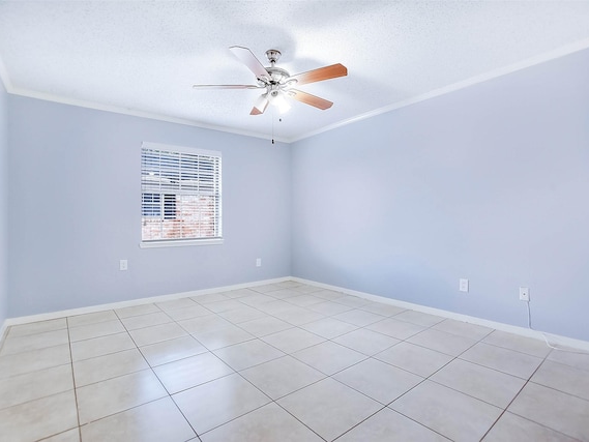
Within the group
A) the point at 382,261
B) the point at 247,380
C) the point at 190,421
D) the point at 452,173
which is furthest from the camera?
the point at 382,261

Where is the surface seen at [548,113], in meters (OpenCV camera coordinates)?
(2.09, -0.88, 2.49)

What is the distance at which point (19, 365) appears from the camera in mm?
2172

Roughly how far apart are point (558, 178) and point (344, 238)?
2.34 m

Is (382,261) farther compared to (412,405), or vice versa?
(382,261)

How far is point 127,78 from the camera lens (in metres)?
2.82

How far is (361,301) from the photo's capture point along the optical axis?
379 centimetres

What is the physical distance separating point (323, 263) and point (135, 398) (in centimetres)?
308

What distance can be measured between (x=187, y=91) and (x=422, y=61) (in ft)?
7.33

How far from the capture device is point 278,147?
16.3 feet

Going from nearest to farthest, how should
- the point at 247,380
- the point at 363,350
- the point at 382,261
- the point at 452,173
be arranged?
the point at 247,380
the point at 363,350
the point at 452,173
the point at 382,261

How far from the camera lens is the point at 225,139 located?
14.5ft

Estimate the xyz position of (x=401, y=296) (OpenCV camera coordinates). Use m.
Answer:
(1.23, 0.87, 3.51)

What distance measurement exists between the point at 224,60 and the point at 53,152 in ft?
7.04

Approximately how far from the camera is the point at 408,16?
1.97 metres

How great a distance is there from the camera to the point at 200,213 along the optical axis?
4238 millimetres

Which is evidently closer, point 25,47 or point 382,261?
point 25,47

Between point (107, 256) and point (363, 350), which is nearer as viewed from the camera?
point (363, 350)

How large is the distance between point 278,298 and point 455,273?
210 cm

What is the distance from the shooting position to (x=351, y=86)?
3.02m

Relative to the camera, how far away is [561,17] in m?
2.00

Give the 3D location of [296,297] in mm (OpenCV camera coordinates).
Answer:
(29, 1009, 4008)

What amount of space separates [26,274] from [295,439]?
10.3ft
